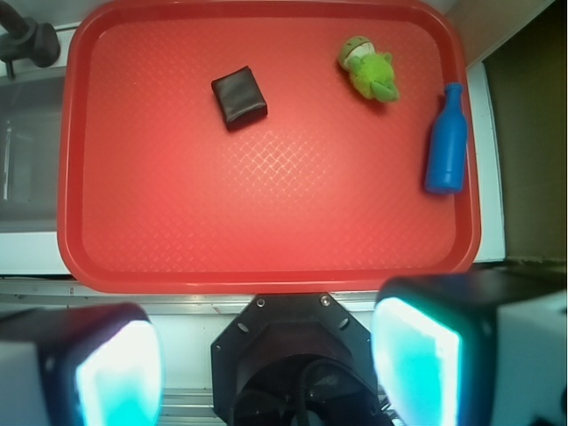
The black rectangular block is at a depth of 29.9 centimetres.
The distance of the blue plastic bottle at (445, 143) from the black rectangular block at (238, 97) is about 22.0 centimetres.
The direct distance between the green animal at (368, 67) and the red tray at (267, 276) works out to 23.7 centimetres.
The black rectangular block is roughly 4.5 centimetres across.
The scene depth at the green animal is 29.3 centimetres.
